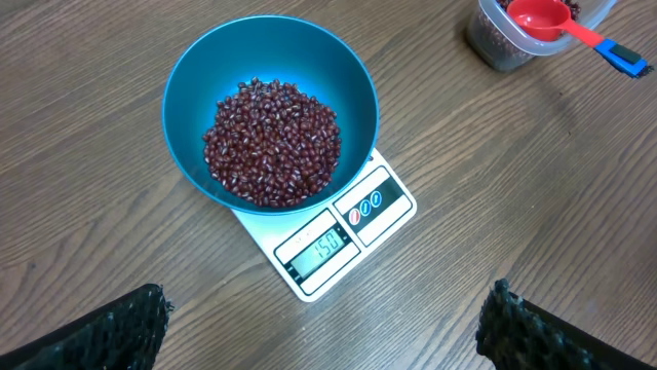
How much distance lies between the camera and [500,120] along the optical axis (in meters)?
0.400

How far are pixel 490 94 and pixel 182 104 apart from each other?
348 mm

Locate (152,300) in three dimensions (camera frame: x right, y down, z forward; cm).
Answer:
(-4.7, 3.1, 8.9)

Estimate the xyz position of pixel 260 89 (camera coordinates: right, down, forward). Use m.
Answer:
(-0.067, -0.093, 0.322)

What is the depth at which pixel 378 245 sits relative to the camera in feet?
1.091

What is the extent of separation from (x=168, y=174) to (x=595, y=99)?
1.716 feet

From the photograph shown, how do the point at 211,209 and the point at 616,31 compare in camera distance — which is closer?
the point at 211,209

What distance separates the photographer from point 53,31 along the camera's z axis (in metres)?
0.361

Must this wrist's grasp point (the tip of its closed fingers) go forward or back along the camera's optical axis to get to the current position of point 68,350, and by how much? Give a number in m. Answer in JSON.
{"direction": "back", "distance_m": 0.034}

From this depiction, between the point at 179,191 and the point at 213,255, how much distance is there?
0.242 ft

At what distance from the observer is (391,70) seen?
15.69 inches

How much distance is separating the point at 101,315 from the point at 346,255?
0.265 m

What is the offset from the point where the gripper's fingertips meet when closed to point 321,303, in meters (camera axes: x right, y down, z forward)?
(-0.007, 0.082, 0.232)

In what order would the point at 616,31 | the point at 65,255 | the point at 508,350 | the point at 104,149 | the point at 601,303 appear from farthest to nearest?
the point at 616,31, the point at 601,303, the point at 104,149, the point at 65,255, the point at 508,350

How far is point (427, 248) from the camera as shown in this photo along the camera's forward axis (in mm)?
353

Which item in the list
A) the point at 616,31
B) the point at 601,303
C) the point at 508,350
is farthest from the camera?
the point at 616,31

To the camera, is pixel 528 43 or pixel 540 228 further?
pixel 540 228

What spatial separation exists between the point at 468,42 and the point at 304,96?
24.1 cm

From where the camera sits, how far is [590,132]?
0.412 m

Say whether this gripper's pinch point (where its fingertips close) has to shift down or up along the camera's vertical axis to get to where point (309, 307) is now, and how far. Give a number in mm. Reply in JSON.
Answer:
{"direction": "down", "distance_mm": 85}

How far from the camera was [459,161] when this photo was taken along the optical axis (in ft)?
1.249

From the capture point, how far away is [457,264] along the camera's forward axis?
35.3 cm

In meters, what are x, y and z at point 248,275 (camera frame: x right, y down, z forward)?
(-0.079, 0.087, 0.325)

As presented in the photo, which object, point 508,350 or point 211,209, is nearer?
point 508,350

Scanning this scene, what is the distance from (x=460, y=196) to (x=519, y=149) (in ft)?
0.329

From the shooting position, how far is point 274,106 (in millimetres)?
316

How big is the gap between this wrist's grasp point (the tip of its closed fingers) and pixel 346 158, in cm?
22.1
